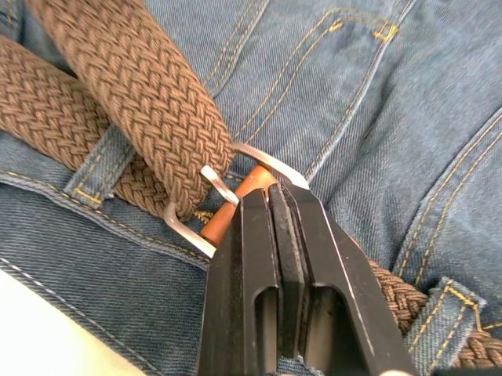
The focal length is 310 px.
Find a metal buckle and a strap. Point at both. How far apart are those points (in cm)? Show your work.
Metal buckle: pixel (267, 160), depth ≈ 10.9 cm
Strap: pixel (133, 70), depth ≈ 9.8 cm
Difference across the image ≈ 5.2 cm
Depth difference = 10.9 − 9.8 = 1.1 cm
Straight-line distance = √(difference across the image² + depth difference²) = √(5.2² + 1.1²) = 5.3 cm
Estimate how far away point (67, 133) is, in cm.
11.7
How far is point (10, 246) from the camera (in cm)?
12.0
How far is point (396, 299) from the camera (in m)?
0.099
